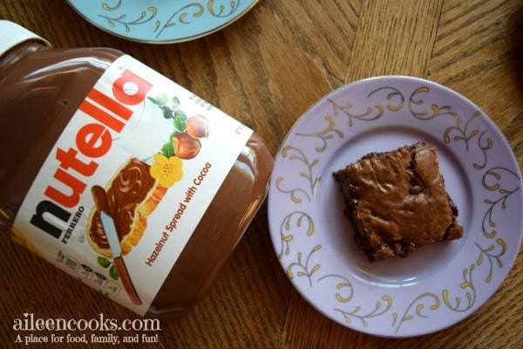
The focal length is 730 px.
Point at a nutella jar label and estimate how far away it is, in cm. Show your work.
Position in the image: (128, 183)
Edges: (74, 276), (184, 89)
Apparent span = √((184 - 74)² + (276 - 89)²) = 217 px
Physical span ≈ 10.6 cm
Depth = focal length · physical span / apparent span = 730 · 10.6 / 217 = 35.7 cm
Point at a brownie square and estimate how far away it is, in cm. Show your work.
Position in the image: (397, 201)
Edges: (341, 169), (460, 236)
Apparent span = √((460 - 341)² + (236 - 169)²) = 137 px
Physical span ≈ 7.5 cm
Depth = focal length · physical span / apparent span = 730 · 7.5 / 137 = 40.0 cm
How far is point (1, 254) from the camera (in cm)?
41.7
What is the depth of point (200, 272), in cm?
36.4
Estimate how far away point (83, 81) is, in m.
0.358
